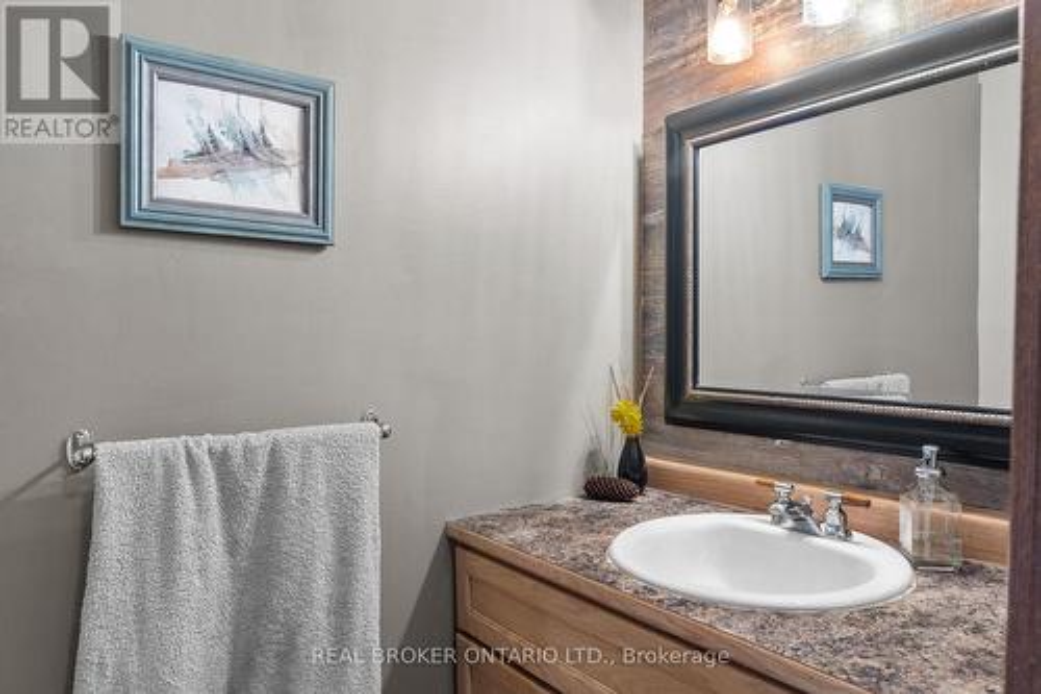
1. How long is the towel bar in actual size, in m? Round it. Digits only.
0.5
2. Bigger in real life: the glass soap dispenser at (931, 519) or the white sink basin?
white sink basin
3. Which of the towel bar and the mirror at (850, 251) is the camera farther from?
mirror
